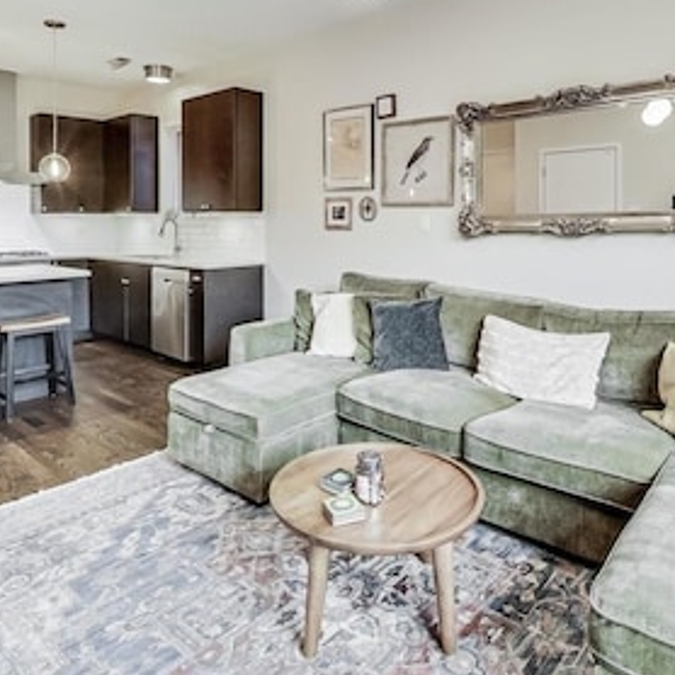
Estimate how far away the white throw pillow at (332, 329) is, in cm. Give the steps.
Opposite edges: (333, 292), (333, 357)
True size ≈ 39.2 cm
Size in pixels = 357 - 292 = 65 px
Focal length ≈ 620 px
Depth = focal length · true size / size in pixels = 620 · 39.2 / 65 = 373.9 cm
